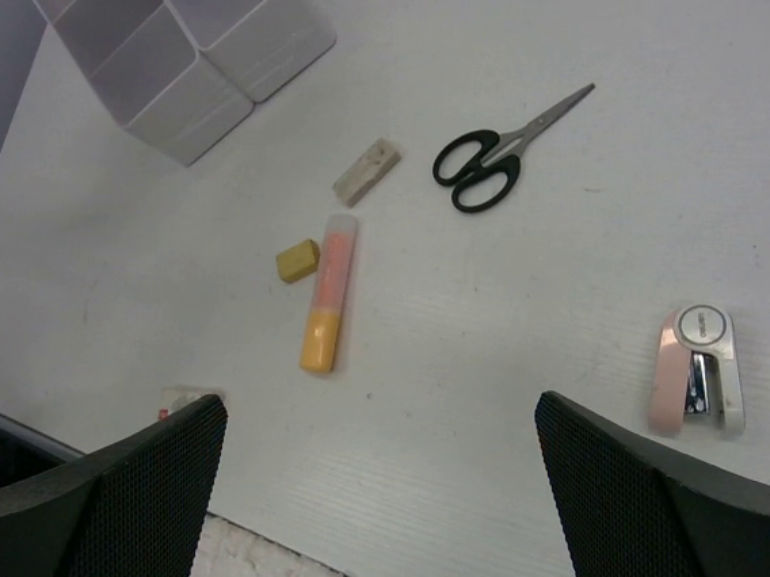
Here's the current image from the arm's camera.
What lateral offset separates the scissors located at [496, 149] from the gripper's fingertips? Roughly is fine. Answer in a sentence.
The TCP must translate sideways to align with the scissors located at [496, 149], by 8 cm right.

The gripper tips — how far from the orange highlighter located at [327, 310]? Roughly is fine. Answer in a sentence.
From the end effector fingertips to the orange highlighter located at [327, 310] it is 23 cm.

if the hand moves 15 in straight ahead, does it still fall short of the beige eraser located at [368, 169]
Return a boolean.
False

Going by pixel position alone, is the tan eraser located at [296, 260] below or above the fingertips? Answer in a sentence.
The tan eraser located at [296, 260] appears above the fingertips in the shot.

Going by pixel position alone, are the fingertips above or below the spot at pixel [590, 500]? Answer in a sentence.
In the photo, the fingertips are above the spot at pixel [590, 500].

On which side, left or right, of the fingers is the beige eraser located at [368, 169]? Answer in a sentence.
To reach the beige eraser located at [368, 169], the hand has to go left.

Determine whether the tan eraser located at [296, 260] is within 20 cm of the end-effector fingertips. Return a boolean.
False

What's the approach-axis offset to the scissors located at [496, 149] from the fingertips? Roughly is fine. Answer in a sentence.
Measured along the approach axis, the fingertips are short of the scissors located at [496, 149] by 24 cm.

